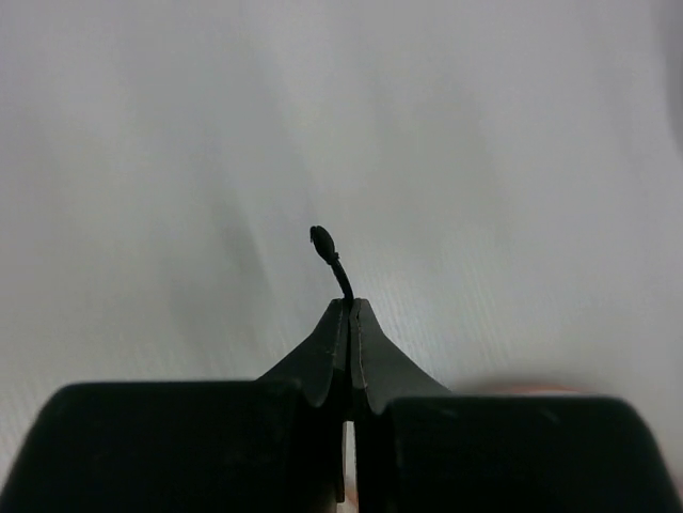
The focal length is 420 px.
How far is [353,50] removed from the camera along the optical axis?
23.2cm

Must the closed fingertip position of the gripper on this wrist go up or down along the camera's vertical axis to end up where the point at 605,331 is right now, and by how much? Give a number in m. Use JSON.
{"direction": "down", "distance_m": 0.028}

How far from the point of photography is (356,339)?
105mm

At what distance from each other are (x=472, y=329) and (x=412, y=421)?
0.216 m

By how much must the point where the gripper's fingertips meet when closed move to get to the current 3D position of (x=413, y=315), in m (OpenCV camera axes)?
(0.035, 0.013, 0.079)

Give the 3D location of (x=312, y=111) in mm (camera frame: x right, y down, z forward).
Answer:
(-19, -78, 223)

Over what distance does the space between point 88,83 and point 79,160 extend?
0.124 ft

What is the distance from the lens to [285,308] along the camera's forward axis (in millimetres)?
211

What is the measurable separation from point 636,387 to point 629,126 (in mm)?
171

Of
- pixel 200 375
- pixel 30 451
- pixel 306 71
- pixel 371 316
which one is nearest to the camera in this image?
pixel 30 451

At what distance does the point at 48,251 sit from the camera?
0.187 m

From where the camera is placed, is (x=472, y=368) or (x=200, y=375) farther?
(x=472, y=368)

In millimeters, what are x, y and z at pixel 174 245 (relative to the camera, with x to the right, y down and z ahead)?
(-83, -6, 201)

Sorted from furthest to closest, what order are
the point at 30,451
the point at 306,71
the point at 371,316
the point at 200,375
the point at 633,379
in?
the point at 633,379 > the point at 306,71 > the point at 200,375 > the point at 371,316 > the point at 30,451

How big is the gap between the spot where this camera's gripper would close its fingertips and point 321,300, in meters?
0.069

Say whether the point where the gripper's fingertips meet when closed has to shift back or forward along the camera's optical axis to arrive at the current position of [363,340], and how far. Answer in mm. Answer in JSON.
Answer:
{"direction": "back", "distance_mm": 46}

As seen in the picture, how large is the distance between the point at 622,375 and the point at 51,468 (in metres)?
0.306

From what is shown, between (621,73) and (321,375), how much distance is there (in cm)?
31.3

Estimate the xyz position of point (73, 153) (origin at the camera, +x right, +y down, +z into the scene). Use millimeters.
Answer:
(-128, -48, 193)

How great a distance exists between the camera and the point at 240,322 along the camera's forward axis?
0.205 meters

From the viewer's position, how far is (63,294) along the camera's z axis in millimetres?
187

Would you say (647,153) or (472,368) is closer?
(472,368)

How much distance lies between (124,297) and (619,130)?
1.033 feet

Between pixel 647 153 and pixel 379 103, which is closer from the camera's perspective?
pixel 379 103

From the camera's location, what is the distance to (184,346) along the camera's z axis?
19.8cm

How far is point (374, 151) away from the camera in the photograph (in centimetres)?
23.0

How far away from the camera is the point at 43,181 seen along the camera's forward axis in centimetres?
18.9
